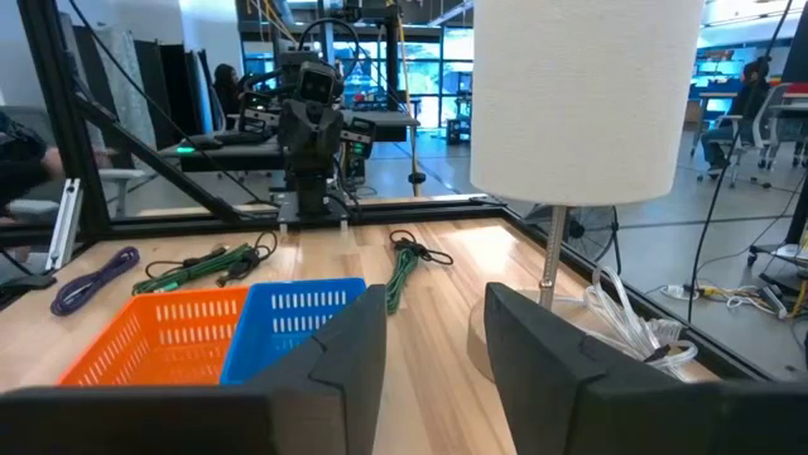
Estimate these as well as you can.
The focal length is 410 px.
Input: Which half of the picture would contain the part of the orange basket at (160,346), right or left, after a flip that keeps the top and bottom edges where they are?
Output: Right
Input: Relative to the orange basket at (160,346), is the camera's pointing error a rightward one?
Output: Yes
